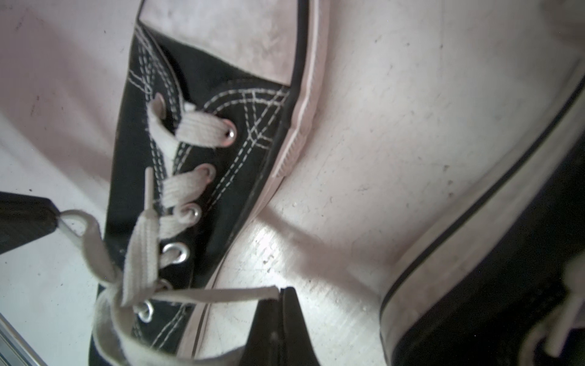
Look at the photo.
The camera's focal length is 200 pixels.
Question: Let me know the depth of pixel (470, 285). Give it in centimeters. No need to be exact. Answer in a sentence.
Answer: By my estimate, pixel (470, 285) is 6 centimetres from the camera.

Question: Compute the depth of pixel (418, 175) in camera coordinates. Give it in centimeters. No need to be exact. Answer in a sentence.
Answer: The camera sees pixel (418, 175) at a depth of 9 centimetres.

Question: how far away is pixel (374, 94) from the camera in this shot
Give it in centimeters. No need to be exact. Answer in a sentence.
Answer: Measured from the camera, pixel (374, 94) is 9 centimetres away.

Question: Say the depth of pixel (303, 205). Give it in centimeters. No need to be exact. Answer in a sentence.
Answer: The distance from the camera to pixel (303, 205) is 11 centimetres.

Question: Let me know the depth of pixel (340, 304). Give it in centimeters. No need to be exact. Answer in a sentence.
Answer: The camera's distance to pixel (340, 304) comes out to 11 centimetres.

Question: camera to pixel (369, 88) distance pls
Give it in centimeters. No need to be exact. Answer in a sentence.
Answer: The camera is separated from pixel (369, 88) by 9 centimetres.

